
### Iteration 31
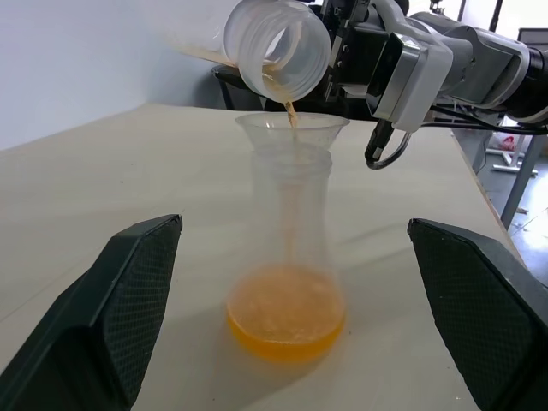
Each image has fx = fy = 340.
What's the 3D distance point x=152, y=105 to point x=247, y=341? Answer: 0.755 m
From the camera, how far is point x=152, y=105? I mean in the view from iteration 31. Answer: 0.828 m

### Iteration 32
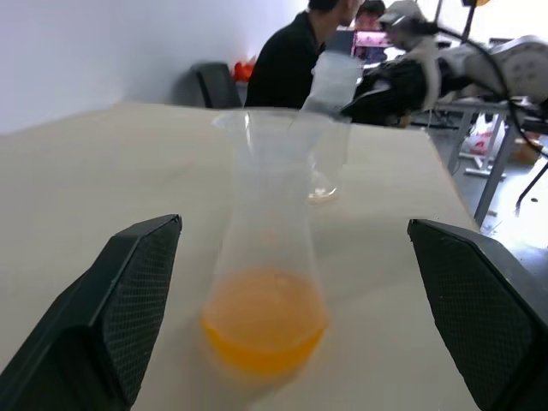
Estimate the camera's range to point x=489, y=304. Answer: 0.064 m
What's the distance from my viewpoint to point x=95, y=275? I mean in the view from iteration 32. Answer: 0.063 m
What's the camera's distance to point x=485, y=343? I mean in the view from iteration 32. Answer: 0.065 m
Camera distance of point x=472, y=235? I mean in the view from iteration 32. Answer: 0.080 m
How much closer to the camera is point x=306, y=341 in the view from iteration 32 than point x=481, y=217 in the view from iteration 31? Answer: 0.162 m
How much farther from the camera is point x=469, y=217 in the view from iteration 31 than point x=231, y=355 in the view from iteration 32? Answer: 0.170 m
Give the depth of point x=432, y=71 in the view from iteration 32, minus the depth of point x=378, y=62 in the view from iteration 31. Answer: 0.147 m
